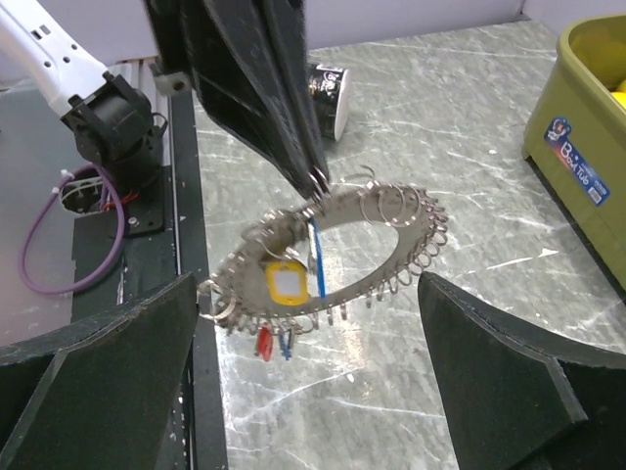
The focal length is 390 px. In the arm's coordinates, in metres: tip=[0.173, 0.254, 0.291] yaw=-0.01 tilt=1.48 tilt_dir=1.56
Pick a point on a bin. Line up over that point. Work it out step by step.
Bin: at (574, 134)
Spot straight below the gripper: (316, 413)
Offset right in the image ≈ 0.301 m
Offset up in the image ≈ 0.281 m
Image right, in the arm's axes = (cos(yaw), sin(yaw)) = (cos(-0.01), sin(-0.01)) = (1.000, -0.010)
Image up, in the arm's axes = (-sin(yaw), cos(yaw)) = (0.010, 1.000)
Move = offset right × image right + offset up × image up = 0.301 × (1.000, -0.010) + 0.281 × (0.010, 1.000) = (0.304, 0.278) m
Target = tip + move = (0.173, 0.254) + (0.304, 0.278) = (0.477, 0.532) m
Length of the move = √(0.304² + 0.278²) = 0.412 m
Lined up before moving (within 0.02 m)? 0.412 ≥ 0.02, so no
